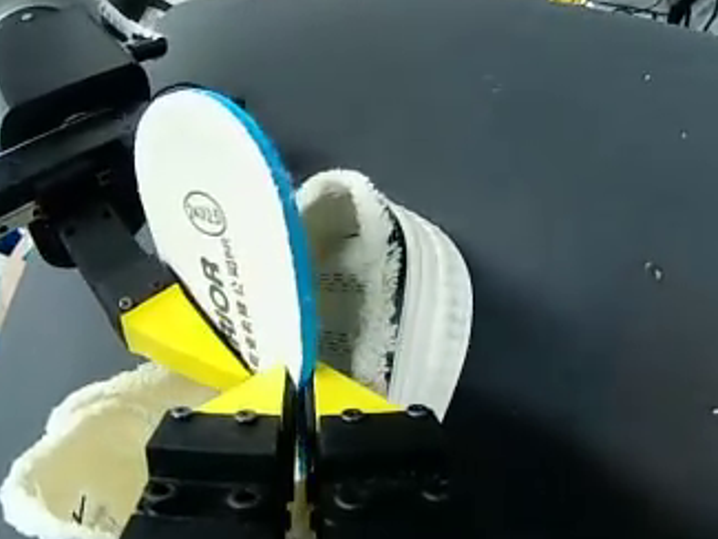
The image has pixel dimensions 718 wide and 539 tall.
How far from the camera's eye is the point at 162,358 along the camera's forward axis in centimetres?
12.2

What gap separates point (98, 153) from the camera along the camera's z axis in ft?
0.448

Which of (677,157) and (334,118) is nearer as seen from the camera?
(677,157)

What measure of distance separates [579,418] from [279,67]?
0.265 metres

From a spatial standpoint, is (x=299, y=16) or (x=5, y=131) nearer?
(x=5, y=131)

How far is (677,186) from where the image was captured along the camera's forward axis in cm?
13.1

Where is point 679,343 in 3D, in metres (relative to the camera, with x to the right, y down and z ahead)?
(0.100, 0.027, 0.120)

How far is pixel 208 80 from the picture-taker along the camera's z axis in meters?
0.334

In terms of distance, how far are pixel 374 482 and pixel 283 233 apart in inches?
2.04

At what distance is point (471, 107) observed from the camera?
18.8cm

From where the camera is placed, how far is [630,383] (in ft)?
0.414

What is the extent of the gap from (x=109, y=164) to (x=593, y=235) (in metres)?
0.168

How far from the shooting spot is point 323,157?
232 mm

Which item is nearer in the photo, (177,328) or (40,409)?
(177,328)

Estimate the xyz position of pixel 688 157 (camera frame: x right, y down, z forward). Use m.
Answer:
(0.116, -0.033, 0.129)

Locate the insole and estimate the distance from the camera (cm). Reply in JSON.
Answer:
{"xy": [222, 235], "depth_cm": 10.3}

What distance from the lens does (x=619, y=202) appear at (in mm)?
143

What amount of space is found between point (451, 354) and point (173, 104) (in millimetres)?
97
